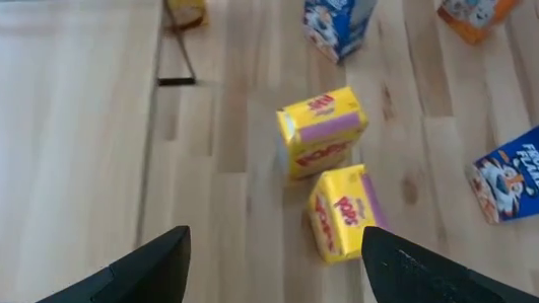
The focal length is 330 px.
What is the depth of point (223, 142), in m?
0.426
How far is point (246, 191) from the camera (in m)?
0.406
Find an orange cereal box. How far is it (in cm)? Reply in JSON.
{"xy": [470, 15], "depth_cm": 42.0}
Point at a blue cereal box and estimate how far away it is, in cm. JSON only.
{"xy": [520, 177], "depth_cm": 31.8}
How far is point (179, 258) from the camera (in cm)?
9.3
